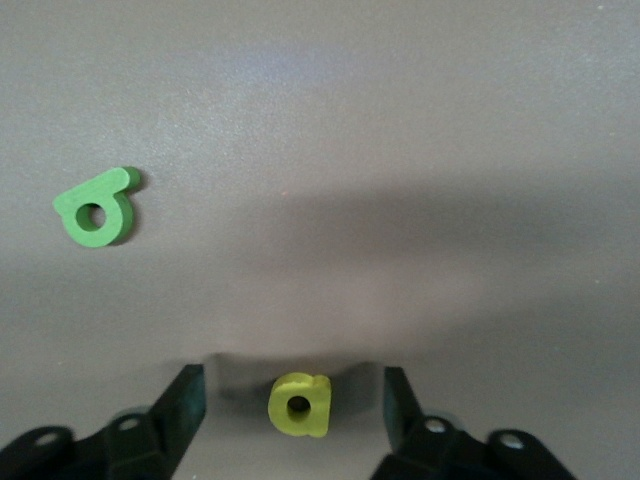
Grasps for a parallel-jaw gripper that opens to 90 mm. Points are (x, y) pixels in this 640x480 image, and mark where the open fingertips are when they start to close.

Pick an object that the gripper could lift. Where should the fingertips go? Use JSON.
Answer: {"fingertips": [[81, 154], [140, 263]]}

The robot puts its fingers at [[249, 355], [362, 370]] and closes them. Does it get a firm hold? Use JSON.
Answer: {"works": false, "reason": "slips"}

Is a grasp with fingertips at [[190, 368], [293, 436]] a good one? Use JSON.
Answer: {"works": false, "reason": "slips"}

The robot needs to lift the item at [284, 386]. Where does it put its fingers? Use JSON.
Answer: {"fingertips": [[246, 394], [357, 408]]}

